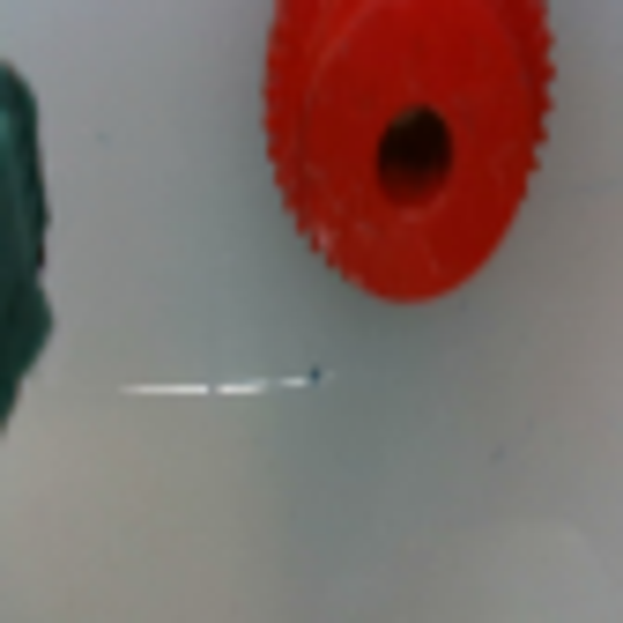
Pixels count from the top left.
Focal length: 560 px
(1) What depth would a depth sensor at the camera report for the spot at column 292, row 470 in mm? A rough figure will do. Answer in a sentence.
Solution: The photo places the spot at column 292, row 470 at a depth of 394 millimeters.
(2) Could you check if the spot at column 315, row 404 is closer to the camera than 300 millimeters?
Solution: No.
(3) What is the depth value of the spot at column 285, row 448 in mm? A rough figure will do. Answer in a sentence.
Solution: The spot at column 285, row 448 sits 391 millimeters from the camera.
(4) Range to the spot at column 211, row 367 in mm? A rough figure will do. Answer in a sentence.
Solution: The distance between the lens and the spot at column 211, row 367 is 377 millimeters.
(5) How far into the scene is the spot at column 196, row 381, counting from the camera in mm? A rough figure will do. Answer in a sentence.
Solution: The estimated depth of the spot at column 196, row 381 from the camera is 381 millimeters.
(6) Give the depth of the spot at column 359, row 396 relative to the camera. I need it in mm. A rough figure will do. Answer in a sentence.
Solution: The camera depth at the spot at column 359, row 396 is 380 millimeters.
